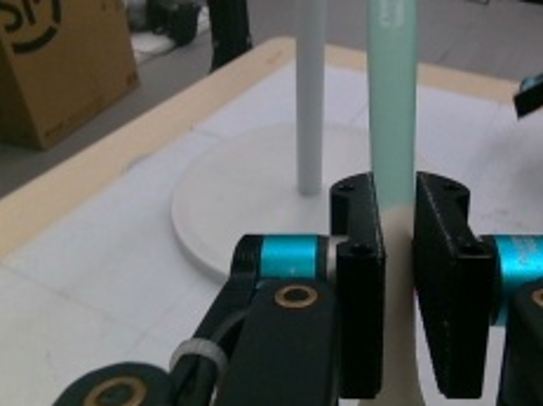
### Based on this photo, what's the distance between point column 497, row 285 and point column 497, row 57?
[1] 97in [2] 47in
[1] 97in

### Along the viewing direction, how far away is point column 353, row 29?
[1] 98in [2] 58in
[1] 98in

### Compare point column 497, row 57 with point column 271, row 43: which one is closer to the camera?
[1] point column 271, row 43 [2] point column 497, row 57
[1] point column 271, row 43

